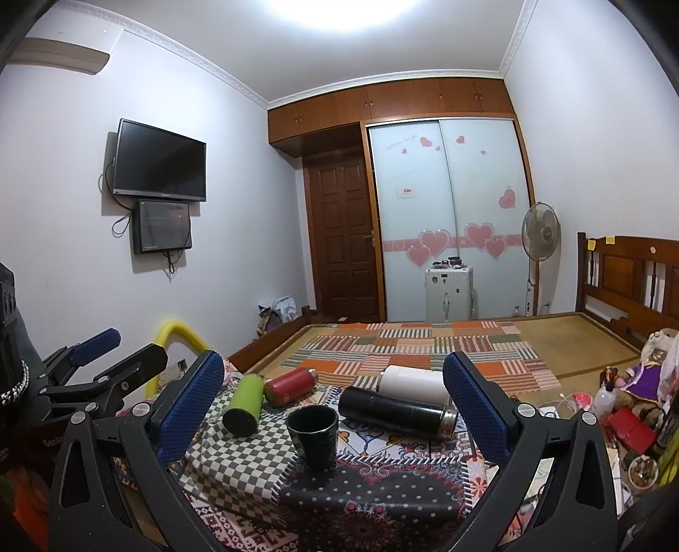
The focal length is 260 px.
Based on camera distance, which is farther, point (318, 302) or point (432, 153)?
point (318, 302)

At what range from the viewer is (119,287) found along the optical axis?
101.9 centimetres

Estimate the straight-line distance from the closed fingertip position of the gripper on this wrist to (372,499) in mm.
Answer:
277

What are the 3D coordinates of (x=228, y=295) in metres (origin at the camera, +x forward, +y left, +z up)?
(1.908, 0.791, -0.103)

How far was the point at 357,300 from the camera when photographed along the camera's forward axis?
314.5cm

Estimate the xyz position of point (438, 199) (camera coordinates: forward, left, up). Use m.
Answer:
(2.129, -0.950, 0.736)

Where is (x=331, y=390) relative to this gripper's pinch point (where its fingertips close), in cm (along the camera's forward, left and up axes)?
(44.8, 0.2, -21.6)

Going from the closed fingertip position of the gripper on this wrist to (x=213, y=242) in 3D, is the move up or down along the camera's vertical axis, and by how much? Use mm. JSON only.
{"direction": "up", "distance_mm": 322}

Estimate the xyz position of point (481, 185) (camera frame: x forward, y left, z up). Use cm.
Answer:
(195.6, -133.7, 86.1)

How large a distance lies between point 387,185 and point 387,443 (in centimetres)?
226.0

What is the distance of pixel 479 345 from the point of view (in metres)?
1.08

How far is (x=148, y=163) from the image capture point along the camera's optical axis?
42.74 inches

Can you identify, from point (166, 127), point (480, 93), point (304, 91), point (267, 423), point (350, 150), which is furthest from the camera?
point (350, 150)

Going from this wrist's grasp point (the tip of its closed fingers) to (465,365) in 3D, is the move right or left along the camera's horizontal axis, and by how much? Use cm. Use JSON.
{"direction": "right", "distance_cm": 5.8}

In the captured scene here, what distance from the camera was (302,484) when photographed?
289mm

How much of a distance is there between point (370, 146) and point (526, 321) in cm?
196.8

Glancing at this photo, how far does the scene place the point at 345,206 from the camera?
3.03m

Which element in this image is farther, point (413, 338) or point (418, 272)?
point (418, 272)

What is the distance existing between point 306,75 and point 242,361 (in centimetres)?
248.7

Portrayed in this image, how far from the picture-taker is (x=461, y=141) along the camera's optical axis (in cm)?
193.6

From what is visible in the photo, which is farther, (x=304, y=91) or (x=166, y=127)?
(x=304, y=91)

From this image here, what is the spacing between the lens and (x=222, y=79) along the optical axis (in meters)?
1.65

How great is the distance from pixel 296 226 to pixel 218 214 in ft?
4.56

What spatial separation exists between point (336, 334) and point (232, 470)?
122.4 centimetres

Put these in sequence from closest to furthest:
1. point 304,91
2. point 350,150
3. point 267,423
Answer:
point 267,423, point 304,91, point 350,150

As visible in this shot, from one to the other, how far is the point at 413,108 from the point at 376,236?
1.32 meters

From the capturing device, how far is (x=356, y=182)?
2938 mm
